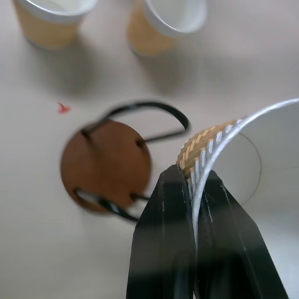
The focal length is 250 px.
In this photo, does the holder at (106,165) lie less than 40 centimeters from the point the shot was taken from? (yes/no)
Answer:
yes
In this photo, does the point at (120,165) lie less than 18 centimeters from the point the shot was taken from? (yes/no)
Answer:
no
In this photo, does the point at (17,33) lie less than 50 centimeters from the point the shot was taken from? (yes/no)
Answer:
yes
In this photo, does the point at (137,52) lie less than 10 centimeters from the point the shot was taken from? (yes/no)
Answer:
no
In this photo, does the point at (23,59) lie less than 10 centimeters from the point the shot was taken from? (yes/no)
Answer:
no
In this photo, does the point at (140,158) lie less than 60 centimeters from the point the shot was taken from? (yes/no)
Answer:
yes
